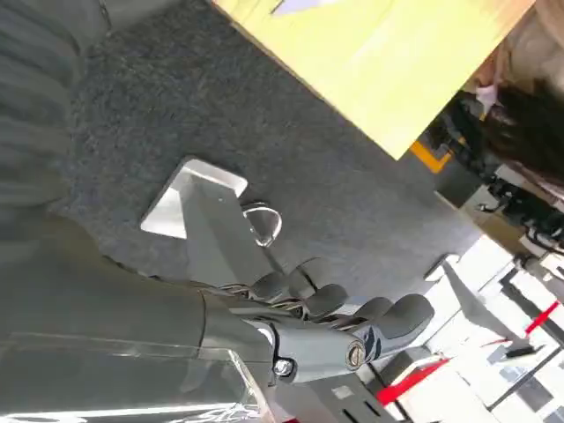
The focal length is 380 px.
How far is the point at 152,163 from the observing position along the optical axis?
124.9cm

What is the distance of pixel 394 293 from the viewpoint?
3.320 m

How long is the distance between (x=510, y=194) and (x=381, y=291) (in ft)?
5.271

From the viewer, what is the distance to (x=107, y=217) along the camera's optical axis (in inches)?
50.84

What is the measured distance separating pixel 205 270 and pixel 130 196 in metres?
0.363

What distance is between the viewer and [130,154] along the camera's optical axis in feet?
3.911

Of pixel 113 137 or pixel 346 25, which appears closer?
pixel 346 25

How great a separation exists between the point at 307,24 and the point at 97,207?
1087 millimetres

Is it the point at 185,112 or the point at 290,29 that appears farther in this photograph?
the point at 185,112

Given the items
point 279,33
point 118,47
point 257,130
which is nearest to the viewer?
point 279,33

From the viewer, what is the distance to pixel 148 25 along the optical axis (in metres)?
0.998

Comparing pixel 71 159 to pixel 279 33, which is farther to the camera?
pixel 71 159

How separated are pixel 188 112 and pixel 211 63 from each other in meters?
0.165

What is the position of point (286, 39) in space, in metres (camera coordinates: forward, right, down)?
(0.353, 0.005, -0.159)

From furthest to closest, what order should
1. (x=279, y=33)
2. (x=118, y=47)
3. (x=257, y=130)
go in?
(x=257, y=130), (x=118, y=47), (x=279, y=33)

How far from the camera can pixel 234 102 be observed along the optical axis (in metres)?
1.262

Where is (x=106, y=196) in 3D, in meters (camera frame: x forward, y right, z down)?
(1.240, -0.543, -0.045)

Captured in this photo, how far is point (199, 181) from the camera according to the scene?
132.6 cm

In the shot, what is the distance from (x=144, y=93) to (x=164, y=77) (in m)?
0.071

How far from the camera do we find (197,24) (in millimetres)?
1051

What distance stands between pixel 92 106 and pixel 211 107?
337 mm

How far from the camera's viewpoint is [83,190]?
1.188 m

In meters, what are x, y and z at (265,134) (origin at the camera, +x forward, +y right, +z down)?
(1.412, -0.056, -0.282)
